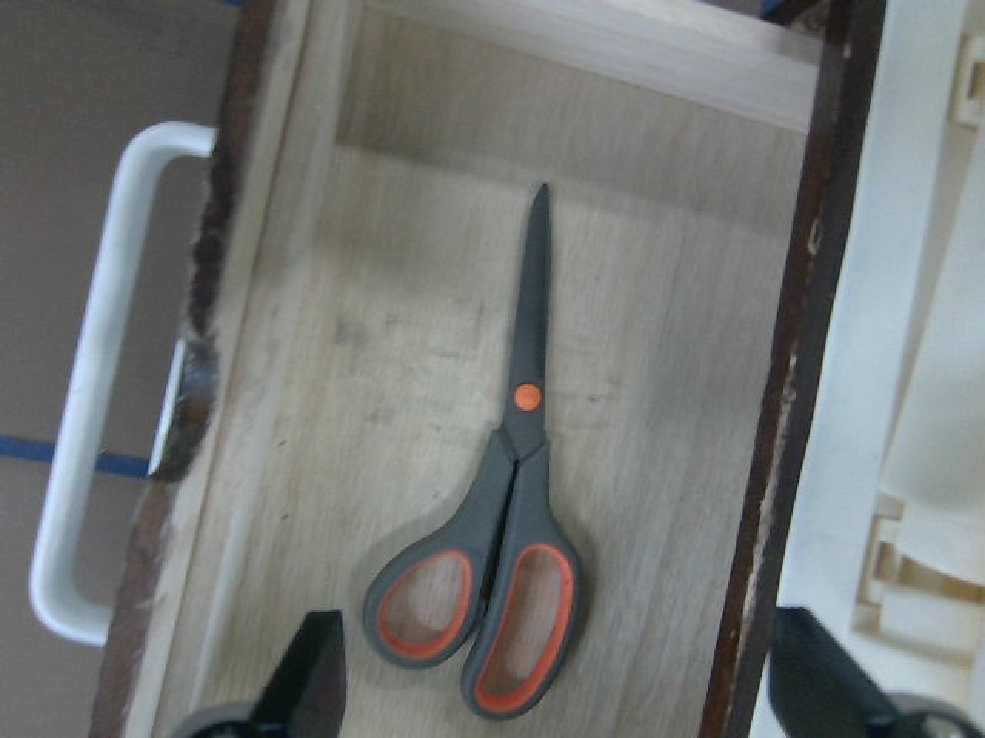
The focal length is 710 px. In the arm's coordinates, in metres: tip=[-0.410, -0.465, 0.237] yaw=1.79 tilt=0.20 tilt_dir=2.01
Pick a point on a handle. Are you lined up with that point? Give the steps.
Handle: at (534, 545)
Going straight down, the gripper lands at: (474, 508)
Gap right in the picture ≈ 0.022 m
Gap up in the picture ≈ -0.014 m
Picture right, in the arm's axes = (cos(yaw), sin(yaw)) = (cos(1.79), sin(1.79)) = (-0.217, 0.976)
Picture up, in the arm's axes = (-sin(yaw), cos(yaw)) = (-0.976, -0.217)
Move = gap right × picture right + gap up × picture up = 0.022 × (-0.217, 0.976) + (-0.014) × (-0.976, -0.217) = (0.009, 0.025) m
Target = tip + move = (-0.410, -0.465) + (0.009, 0.025) = (-0.401, -0.440) m
Distance to move = √(0.009² + 0.025²) = 0.027 m
Lined up (within 0.02 m)? 0.027 ≥ 0.02, so no
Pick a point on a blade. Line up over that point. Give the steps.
Blade: at (528, 360)
Going straight down, the gripper lands at: (474, 508)
Gap right in the picture ≈ 0.022 m
Gap up in the picture ≈ 0.054 m
Picture right, in the arm's axes = (cos(yaw), sin(yaw)) = (cos(1.79), sin(1.79)) = (-0.217, 0.976)
Picture up, in the arm's axes = (-sin(yaw), cos(yaw)) = (-0.976, -0.217)
Move = gap right × picture right + gap up × picture up = 0.022 × (-0.217, 0.976) + 0.054 × (-0.976, -0.217) = (-0.057, 0.010) m
Target = tip + move = (-0.410, -0.465) + (-0.057, 0.010) = (-0.467, -0.455) m
Distance to move = √((-0.057)² + 0.010²) = 0.058 m
Lined up before the move (within 0.02 m)? 0.058 ≥ 0.02, so no
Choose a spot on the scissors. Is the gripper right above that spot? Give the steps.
Scissors: at (500, 534)
Going straight down, the gripper lands at: (474, 508)
Gap right in the picture ≈ 0.010 m
Gap up in the picture ≈ -0.011 m
Picture right, in the arm's axes = (cos(yaw), sin(yaw)) = (cos(1.79), sin(1.79)) = (-0.217, 0.976)
Picture up, in the arm's axes = (-sin(yaw), cos(yaw)) = (-0.976, -0.217)
Move = gap right × picture right + gap up × picture up = 0.010 × (-0.217, 0.976) + (-0.011) × (-0.976, -0.217) = (0.009, 0.012) m
Target = tip + move = (-0.410, -0.465) + (0.009, 0.012) = (-0.401, -0.453) m
Distance to move = √(0.009² + 0.012²) = 0.015 m
Lined up (within 0.02 m)? 0.015 < 0.02, so yes
